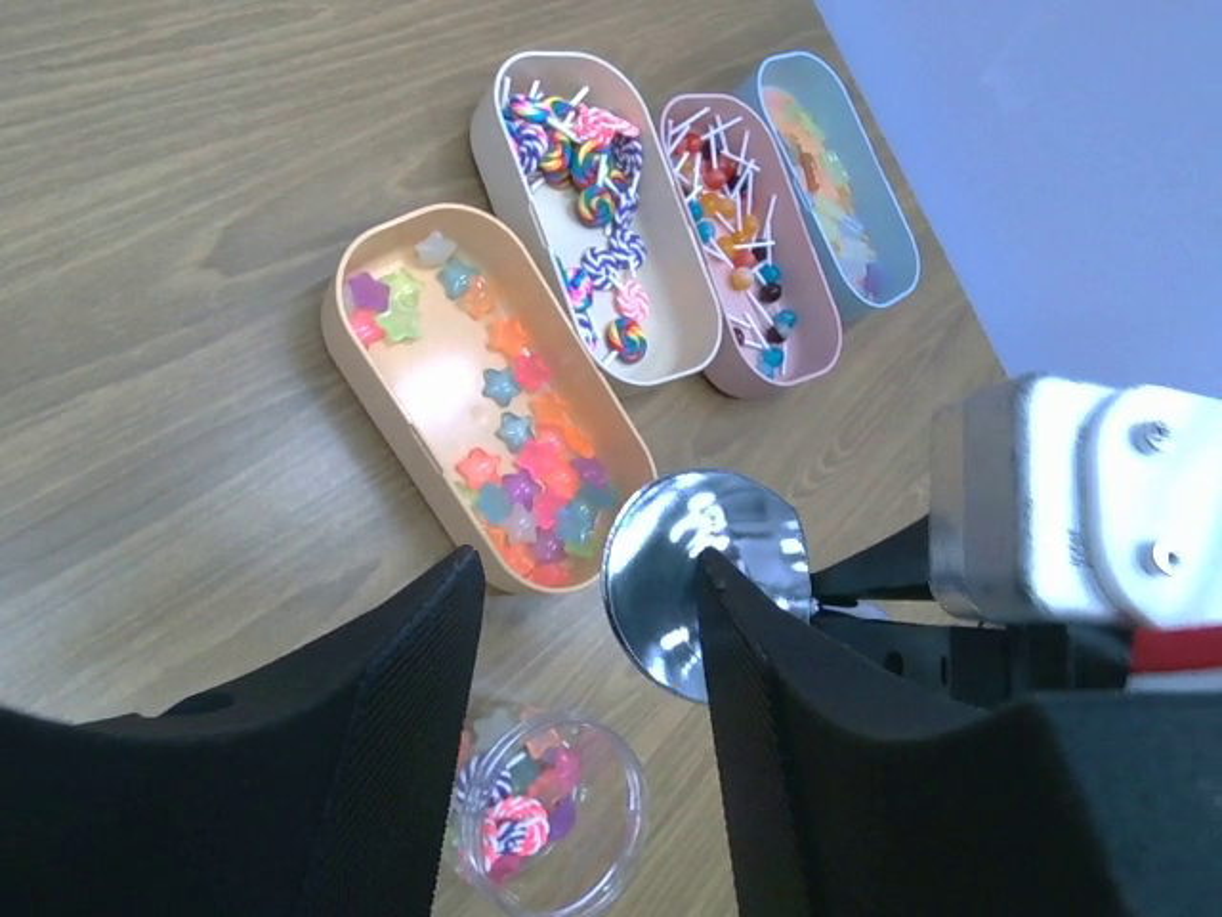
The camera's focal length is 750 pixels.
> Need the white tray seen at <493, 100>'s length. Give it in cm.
That's around 19.2cm.
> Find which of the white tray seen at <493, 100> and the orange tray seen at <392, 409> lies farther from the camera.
The farther one is the white tray.
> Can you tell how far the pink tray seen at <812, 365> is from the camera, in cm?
The camera is 49.7cm from the pink tray seen at <812, 365>.
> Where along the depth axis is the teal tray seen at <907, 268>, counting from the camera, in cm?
The teal tray seen at <907, 268> sits about 56.1cm away.
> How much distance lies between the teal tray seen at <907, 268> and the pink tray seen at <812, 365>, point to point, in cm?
13.7cm or so.
